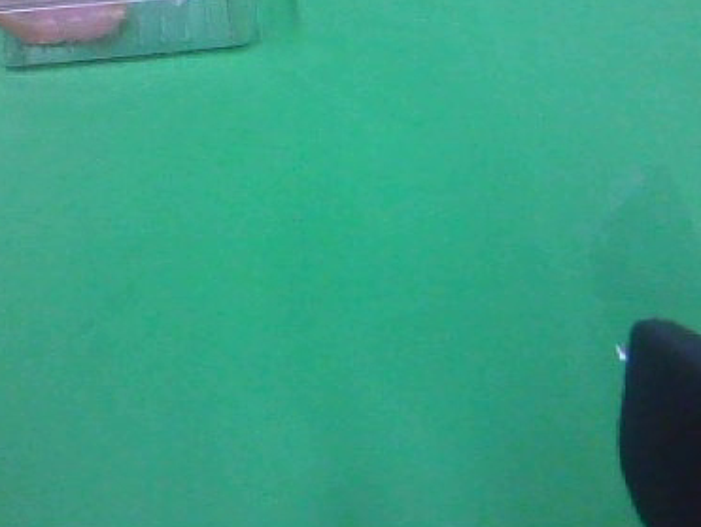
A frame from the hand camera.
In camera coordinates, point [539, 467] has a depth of 345 mm.
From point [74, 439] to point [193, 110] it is 152 mm.
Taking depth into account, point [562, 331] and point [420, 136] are 102 mm apart.
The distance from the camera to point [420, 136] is 411 mm.
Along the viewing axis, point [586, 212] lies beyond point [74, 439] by 57 mm.
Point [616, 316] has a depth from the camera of 374 mm.
